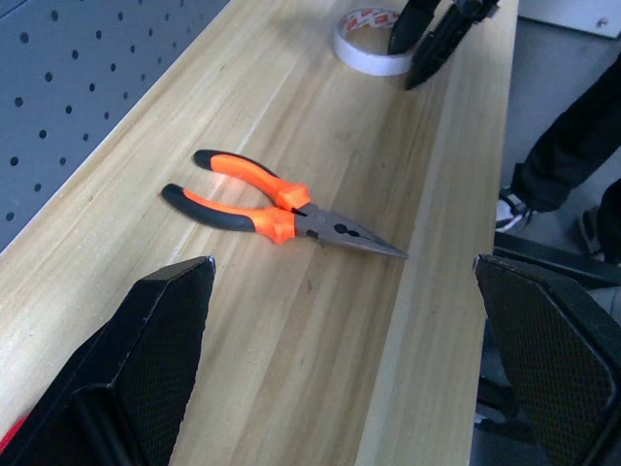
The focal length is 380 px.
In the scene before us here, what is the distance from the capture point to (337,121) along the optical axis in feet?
1.01

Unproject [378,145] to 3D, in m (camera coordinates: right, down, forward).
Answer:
(0.054, -0.070, 0.298)

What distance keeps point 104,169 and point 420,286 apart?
0.757 feet

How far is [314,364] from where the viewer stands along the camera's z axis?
0.691 ft

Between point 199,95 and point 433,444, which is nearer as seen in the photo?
point 433,444

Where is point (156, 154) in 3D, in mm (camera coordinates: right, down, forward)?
(-112, -59, 279)

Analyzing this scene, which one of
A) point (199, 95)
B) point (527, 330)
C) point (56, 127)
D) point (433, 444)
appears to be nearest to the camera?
point (527, 330)

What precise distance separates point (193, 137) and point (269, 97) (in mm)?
73

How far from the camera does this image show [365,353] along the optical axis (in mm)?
215

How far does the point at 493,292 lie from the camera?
95 millimetres

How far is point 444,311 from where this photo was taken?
230 millimetres

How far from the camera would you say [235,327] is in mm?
219

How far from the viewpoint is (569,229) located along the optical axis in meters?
1.11

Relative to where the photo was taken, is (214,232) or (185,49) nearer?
(214,232)

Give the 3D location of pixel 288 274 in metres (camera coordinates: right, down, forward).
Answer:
(-0.013, 0.024, 0.238)

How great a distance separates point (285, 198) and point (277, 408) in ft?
0.40

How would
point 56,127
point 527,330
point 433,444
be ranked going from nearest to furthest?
point 527,330, point 433,444, point 56,127

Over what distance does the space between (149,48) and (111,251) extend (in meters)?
0.17

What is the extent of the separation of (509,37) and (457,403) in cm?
37.1

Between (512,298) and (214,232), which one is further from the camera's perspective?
(214,232)

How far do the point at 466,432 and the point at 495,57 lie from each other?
33.6 centimetres

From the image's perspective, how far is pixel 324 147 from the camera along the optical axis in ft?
0.96

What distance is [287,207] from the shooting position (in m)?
0.25
